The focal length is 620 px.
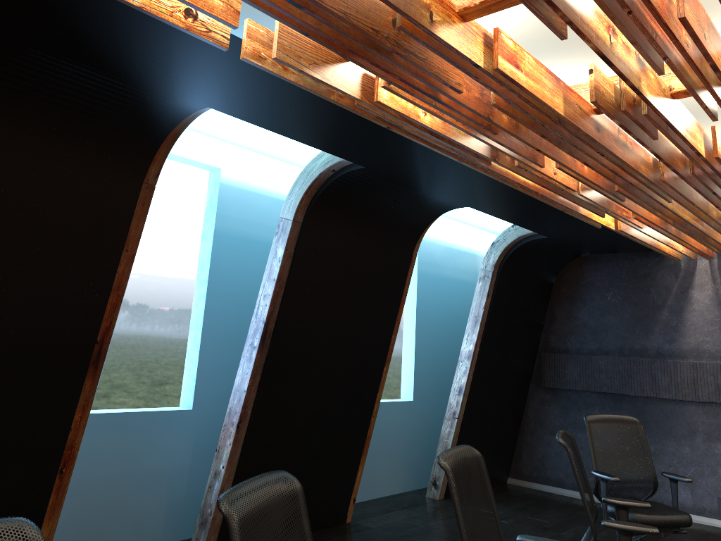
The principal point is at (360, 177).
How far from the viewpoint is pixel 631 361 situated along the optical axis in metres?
7.72

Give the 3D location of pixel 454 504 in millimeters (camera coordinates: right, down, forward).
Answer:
(410, 1424, 2691)

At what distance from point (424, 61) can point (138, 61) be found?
4.92 ft

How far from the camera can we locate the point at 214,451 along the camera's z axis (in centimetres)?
560

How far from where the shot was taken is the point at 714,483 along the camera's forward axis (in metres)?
6.88

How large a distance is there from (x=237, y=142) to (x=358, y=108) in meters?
3.00

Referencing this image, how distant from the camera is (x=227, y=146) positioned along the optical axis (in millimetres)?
6167

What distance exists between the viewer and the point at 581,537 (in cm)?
608

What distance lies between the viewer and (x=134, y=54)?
3131 millimetres

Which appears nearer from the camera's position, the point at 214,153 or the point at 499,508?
the point at 214,153

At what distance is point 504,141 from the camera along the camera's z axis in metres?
3.75

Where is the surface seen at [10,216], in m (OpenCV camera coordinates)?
(-2.00, 0.22, 3.54)

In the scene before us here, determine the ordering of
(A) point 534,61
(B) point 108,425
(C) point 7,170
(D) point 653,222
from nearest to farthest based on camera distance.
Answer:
1. (A) point 534,61
2. (C) point 7,170
3. (B) point 108,425
4. (D) point 653,222

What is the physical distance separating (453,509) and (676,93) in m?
5.44

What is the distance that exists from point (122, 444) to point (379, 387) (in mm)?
2430

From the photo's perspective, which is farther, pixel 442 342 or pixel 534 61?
pixel 442 342

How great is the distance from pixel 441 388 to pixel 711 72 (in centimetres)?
646

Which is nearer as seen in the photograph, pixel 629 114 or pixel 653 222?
pixel 629 114

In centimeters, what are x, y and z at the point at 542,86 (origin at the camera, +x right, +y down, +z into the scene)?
(91, -45, 309)

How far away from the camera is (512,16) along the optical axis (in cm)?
356

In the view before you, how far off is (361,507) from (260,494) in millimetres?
5306

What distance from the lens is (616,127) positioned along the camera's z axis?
389 centimetres

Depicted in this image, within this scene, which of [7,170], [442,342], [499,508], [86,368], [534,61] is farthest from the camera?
[442,342]
